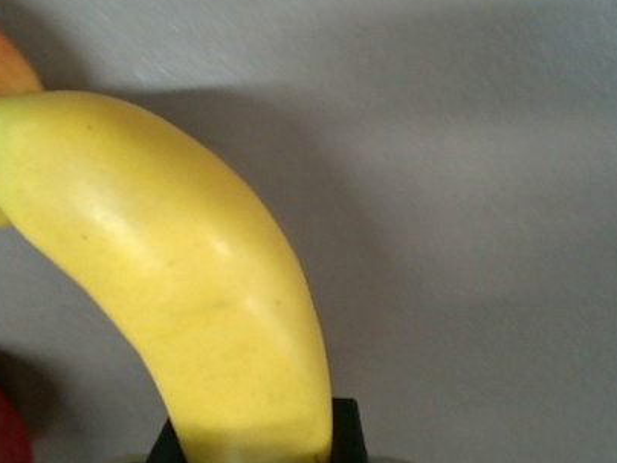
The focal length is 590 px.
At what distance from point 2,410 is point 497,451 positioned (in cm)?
15.9

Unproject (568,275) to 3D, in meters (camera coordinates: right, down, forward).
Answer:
(0.078, 0.013, 0.176)

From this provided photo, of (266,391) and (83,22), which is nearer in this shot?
(266,391)

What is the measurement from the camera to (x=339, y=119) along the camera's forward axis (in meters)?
0.170

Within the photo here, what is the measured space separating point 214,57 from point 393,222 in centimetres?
7.0

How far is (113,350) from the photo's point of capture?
0.641 ft

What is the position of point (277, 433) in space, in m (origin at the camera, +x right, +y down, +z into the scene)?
(-0.006, 0.041, 0.120)

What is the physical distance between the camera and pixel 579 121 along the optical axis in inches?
6.49

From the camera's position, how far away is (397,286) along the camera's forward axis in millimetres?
181

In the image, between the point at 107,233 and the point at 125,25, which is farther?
the point at 125,25

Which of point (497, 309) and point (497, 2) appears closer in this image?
point (497, 2)

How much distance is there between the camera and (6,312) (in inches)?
7.67

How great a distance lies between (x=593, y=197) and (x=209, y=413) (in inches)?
4.83

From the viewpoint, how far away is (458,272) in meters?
0.179

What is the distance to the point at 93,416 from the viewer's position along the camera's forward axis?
0.665ft

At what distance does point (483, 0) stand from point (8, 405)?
189mm

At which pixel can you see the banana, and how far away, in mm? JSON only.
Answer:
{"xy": [191, 298], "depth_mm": 111}

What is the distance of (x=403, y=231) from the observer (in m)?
0.177
